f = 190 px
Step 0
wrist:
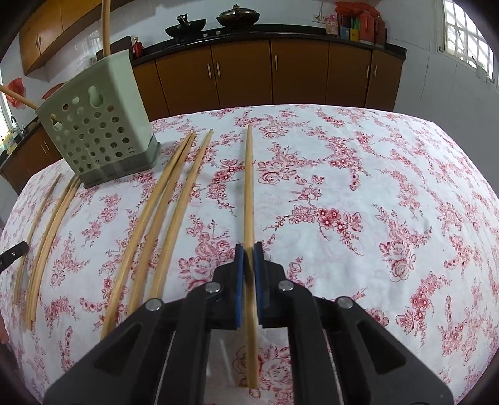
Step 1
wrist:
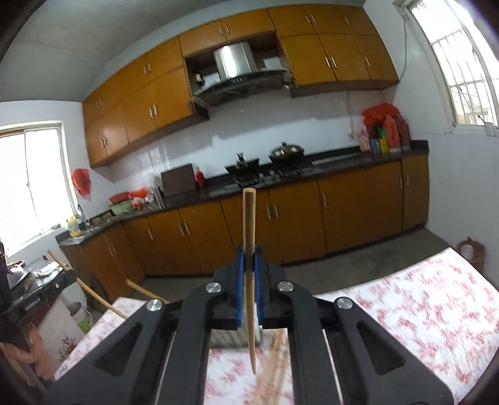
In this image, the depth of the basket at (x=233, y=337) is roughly 32.5 cm.
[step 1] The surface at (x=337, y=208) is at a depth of 138.3 cm.
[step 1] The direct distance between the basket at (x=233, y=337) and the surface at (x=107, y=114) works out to 241.7 cm.
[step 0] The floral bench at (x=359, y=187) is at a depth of 16.4 cm.
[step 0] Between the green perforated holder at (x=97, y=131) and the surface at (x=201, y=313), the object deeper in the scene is the green perforated holder at (x=97, y=131).
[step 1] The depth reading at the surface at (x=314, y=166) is 163.9 cm.
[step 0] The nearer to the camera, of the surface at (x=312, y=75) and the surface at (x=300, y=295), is the surface at (x=300, y=295).
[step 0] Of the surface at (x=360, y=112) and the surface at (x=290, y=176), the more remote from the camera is the surface at (x=360, y=112).
